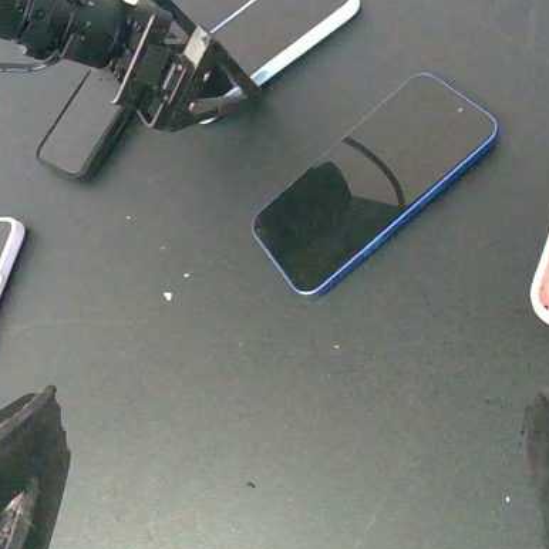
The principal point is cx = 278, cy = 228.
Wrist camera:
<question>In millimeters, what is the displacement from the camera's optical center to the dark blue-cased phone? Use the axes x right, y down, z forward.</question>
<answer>88, -55, 325</answer>
